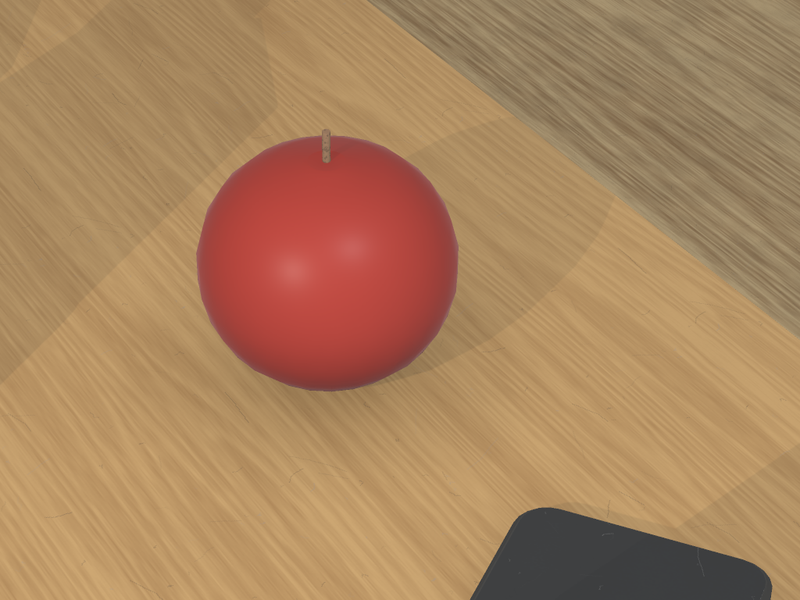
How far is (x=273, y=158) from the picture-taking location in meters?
0.66

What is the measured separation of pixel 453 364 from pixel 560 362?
1.33 inches

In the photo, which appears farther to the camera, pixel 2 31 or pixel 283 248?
pixel 2 31

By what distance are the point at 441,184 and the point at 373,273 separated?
0.15 meters

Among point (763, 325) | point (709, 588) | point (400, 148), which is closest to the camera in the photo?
point (709, 588)

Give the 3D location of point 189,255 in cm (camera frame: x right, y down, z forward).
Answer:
(-7.1, -1.5, 74.0)

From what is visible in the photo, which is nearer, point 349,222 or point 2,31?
point 349,222

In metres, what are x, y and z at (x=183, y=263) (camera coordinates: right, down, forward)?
(-0.072, -0.012, 0.736)

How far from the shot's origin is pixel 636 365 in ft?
2.27

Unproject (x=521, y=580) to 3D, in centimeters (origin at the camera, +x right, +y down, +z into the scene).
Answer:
(3.3, 7.6, 60.1)

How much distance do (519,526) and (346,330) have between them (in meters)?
0.08

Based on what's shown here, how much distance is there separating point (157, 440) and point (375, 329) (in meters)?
0.08

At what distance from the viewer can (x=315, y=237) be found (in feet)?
2.08

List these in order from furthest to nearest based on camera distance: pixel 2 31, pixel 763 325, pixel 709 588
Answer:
pixel 2 31
pixel 763 325
pixel 709 588

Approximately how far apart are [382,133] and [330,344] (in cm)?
17.9

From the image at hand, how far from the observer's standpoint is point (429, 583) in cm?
61.2

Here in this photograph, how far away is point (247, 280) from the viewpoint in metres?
0.64

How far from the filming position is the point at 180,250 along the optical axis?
74.3 cm

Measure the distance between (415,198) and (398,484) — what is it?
0.277 feet

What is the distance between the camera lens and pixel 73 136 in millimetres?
801

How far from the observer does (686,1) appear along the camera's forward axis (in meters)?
2.85

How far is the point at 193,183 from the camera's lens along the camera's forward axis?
0.78m
